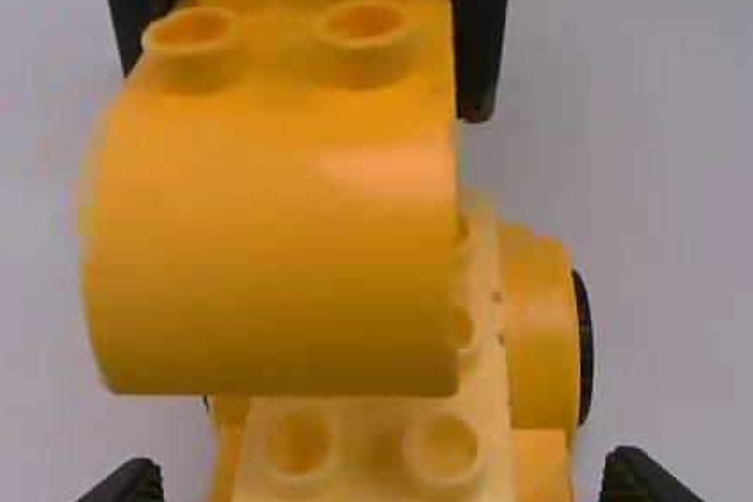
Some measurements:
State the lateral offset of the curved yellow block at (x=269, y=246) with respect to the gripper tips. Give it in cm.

0.9 to the left

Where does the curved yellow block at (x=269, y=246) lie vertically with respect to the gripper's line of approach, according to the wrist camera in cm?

4.8 up

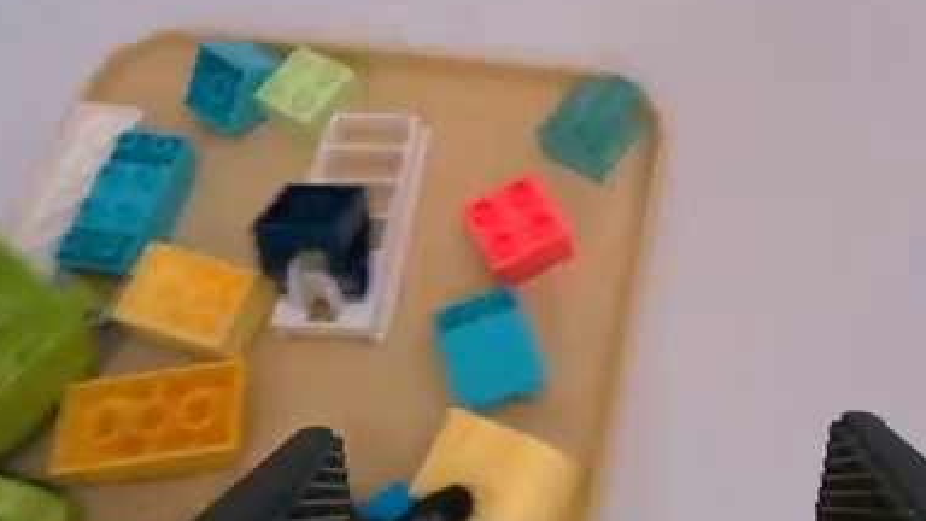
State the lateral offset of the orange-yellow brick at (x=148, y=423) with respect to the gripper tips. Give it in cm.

15.3 to the left

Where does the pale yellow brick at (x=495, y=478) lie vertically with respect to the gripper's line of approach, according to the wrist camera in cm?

16.3 down

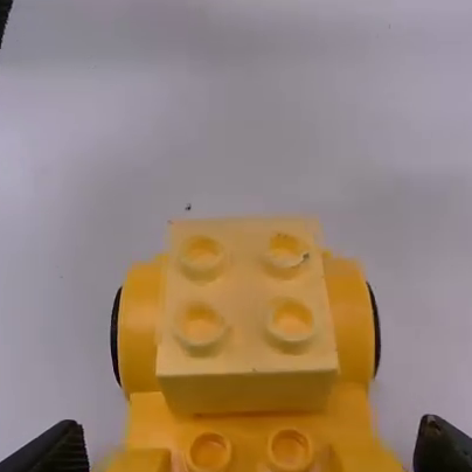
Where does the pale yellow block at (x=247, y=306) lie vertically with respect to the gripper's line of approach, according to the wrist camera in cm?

2.9 up

